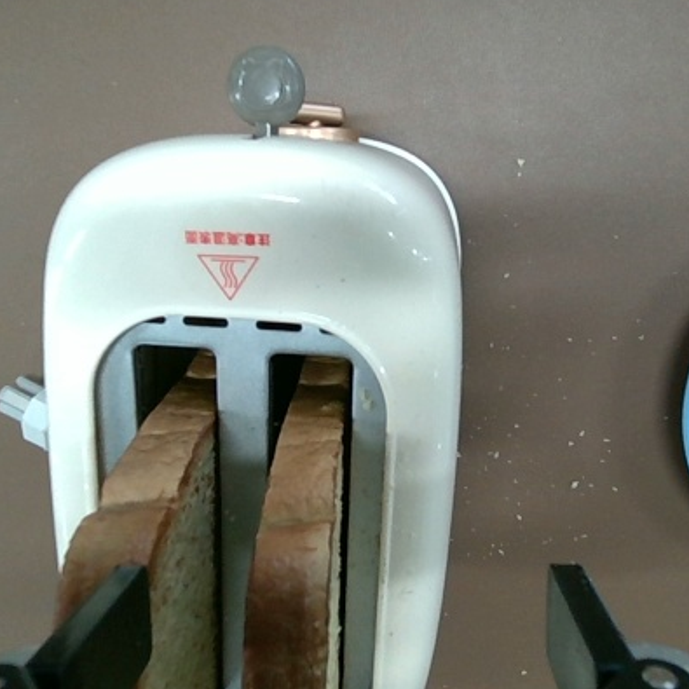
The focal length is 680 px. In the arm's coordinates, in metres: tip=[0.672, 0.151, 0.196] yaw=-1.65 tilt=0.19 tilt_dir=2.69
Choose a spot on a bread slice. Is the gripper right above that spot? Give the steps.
Bread slice: pixel (292, 611)
Going straight down, the gripper lands at: (350, 579)
Gap right in the picture ~ -0.010 m
Gap up in the picture ~ 0.004 m
Picture right, in the arm's axes = (cos(yaw), sin(yaw)) = (cos(-1.65), sin(-1.65)) = (-0.079, -0.997)
Picture up, in the arm's axes = (-sin(yaw), cos(yaw)) = (0.997, -0.079)
Move = gap right * picture right + gap up * picture up = -0.010 * (-0.079, -0.997) + 0.004 * (0.997, -0.079) = (0.005, 0.010) m
Goal = tip + move = (0.672, 0.151) + (0.005, 0.010) = (0.677, 0.161) m
Distance to move = sqrt(0.005**2 + 0.010**2) = 0.011 m
Lined up (within 0.02 m)? 0.011 < 0.02, so yes
